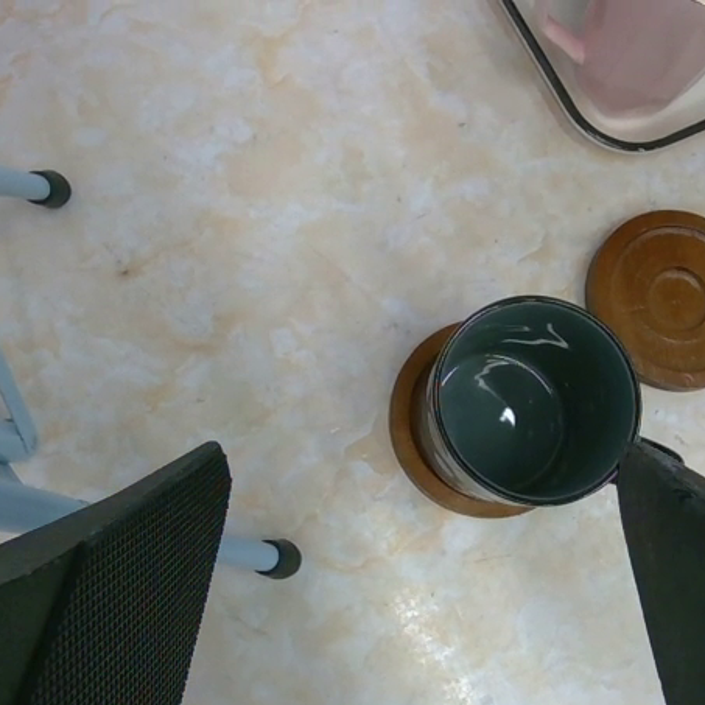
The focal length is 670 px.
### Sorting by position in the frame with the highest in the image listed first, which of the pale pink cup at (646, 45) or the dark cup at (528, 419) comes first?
the pale pink cup

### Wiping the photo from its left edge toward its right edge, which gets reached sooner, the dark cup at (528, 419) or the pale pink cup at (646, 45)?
the dark cup

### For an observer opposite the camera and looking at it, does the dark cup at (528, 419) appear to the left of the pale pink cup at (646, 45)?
no

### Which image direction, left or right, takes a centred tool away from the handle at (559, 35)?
left

